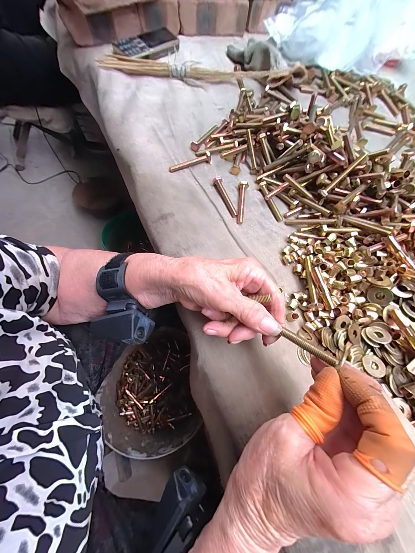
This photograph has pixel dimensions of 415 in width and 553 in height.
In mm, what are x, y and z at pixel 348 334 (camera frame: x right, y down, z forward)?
(149, 62, 216)

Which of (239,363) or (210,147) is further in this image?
(210,147)

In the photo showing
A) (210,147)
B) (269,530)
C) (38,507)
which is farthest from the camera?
(210,147)

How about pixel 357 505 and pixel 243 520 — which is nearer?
pixel 357 505

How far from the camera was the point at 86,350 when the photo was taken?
0.978ft

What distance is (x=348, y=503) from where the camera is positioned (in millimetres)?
92

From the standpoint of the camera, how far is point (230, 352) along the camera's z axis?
20.9 cm

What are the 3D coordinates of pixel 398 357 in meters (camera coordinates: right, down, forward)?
(0.195, 0.082, 0.208)

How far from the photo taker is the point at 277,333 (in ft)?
0.55

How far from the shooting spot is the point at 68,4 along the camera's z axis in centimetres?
34.6

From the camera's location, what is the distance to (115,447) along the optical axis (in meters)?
0.39

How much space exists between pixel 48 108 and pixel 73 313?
88.9 cm

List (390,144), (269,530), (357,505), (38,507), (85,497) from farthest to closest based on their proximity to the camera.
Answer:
(390,144)
(85,497)
(38,507)
(269,530)
(357,505)

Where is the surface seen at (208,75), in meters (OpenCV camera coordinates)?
(0.003, -0.370, 0.376)

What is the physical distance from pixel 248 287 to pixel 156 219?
0.539ft

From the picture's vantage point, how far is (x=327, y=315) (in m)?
0.23

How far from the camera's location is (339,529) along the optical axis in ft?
0.30

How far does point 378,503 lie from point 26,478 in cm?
24.7

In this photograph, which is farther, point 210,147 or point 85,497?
point 210,147

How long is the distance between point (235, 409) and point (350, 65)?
2.171ft

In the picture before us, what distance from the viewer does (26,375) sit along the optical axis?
195 millimetres

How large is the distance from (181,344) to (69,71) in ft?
2.27

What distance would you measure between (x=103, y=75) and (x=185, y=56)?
0.523ft
